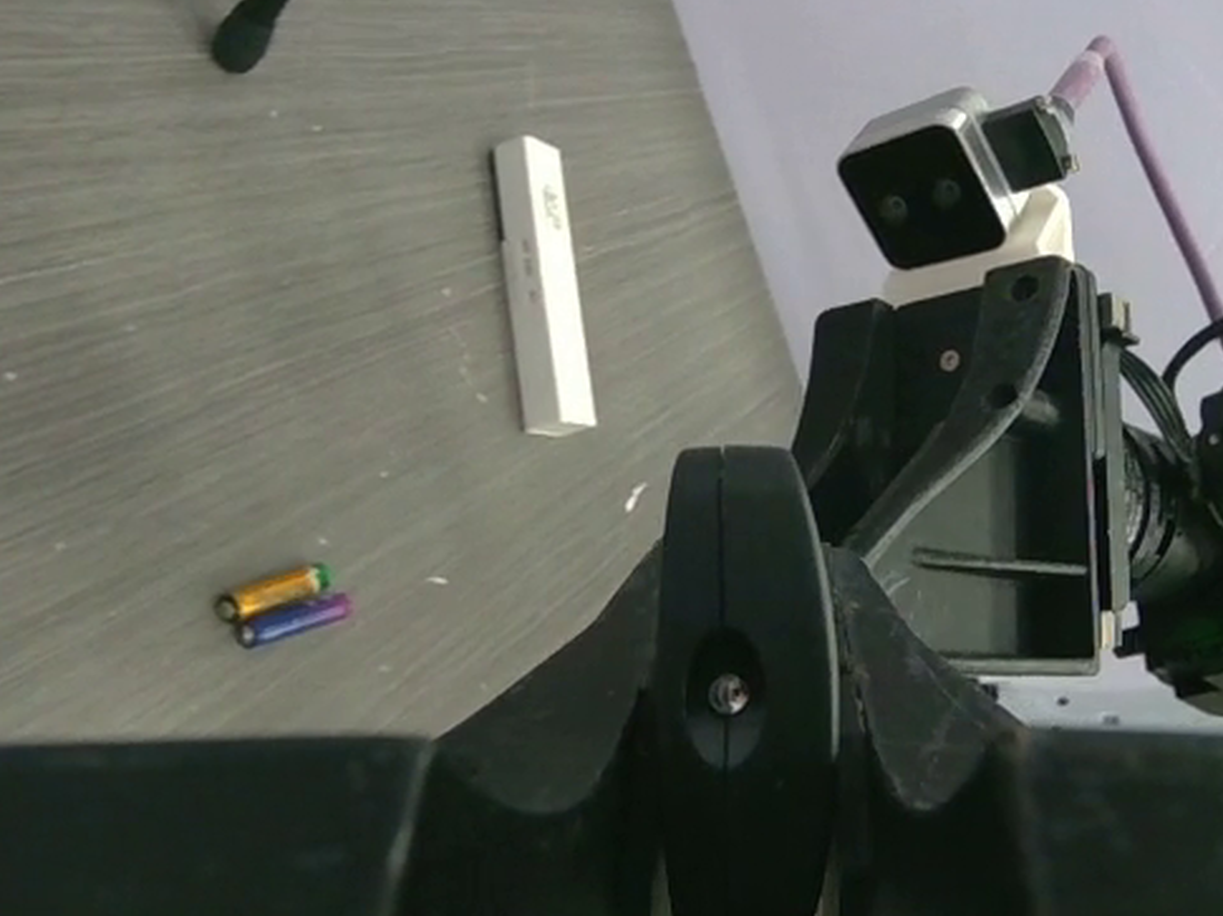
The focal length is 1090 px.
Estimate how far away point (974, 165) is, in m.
0.296
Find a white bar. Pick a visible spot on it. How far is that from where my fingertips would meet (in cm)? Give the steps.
Where the fingertips would meet: pixel (745, 556), depth ≈ 14.9 cm
White bar: pixel (528, 160), depth ≈ 55.7 cm
Ahead = object depth − fingertip depth = 55.7 − 14.9 = 40.8 cm
Right of the fingertips ≈ -12.0 cm
Down from the fingertips ≈ -15.2 cm
Straight-line distance = √(ahead² + right² + down²) = √(40.8² + (-12.0)² + (-15.2)²) = 45.2 cm
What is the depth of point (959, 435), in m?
0.244
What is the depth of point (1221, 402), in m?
0.321
